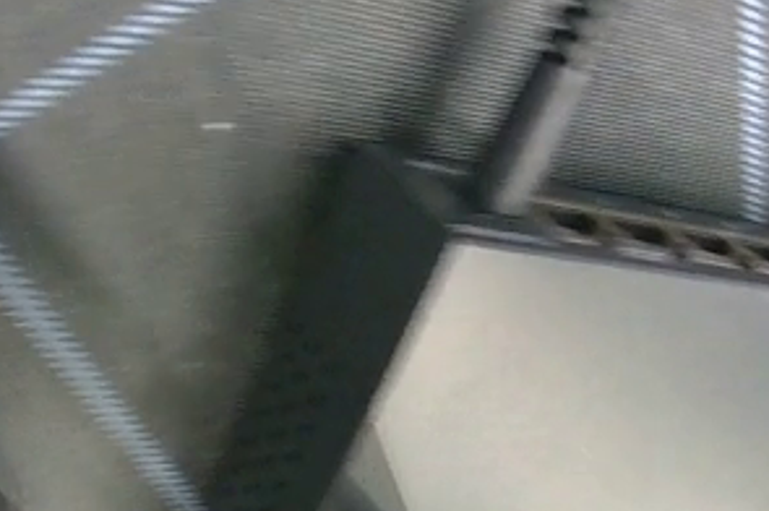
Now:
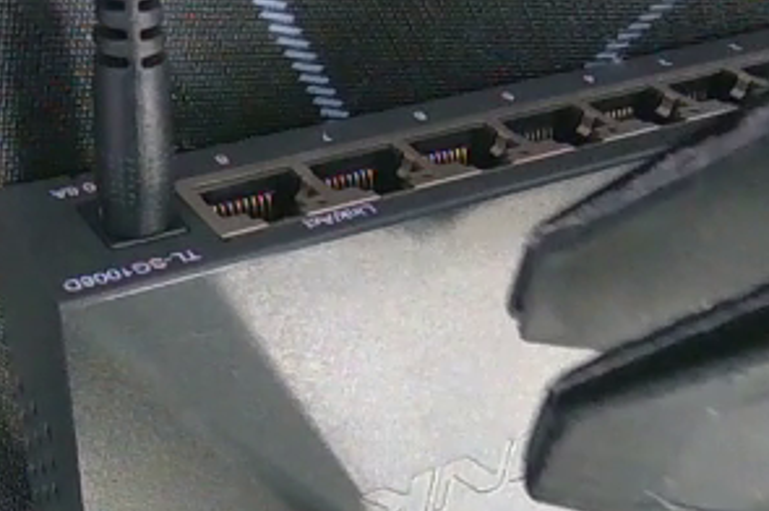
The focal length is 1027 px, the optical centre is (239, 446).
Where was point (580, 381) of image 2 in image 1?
moved
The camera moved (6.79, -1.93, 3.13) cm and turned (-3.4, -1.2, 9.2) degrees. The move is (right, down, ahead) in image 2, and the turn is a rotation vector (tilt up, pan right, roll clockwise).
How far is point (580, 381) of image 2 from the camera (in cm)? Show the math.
Same point in image 1: it moved, so can't triangulate
Depth ≈ 9.2 cm
